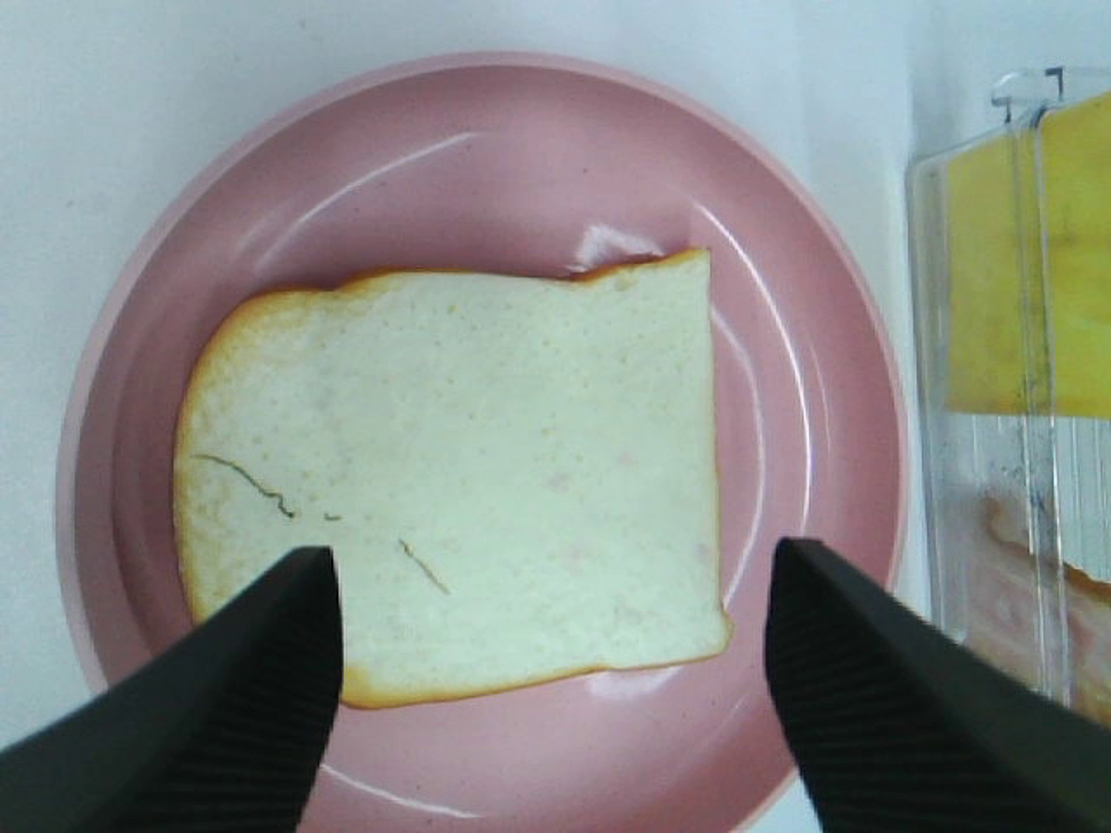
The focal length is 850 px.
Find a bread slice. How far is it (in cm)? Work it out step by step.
Position in the image: (492, 441)
Opposite edges: (174, 505), (714, 465)
Size in pixels = sqrt((714 - 174)^2 + (505 - 465)^2) = 541 px
Real size: about 12.8 cm
Depth = focal length * real size / size in pixels = 850 * 12.8 / 541 = 20.1 cm
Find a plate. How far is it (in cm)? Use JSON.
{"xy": [499, 163], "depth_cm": 21.9}
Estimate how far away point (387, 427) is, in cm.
19.4
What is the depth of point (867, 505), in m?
0.24
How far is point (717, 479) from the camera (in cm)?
22.5
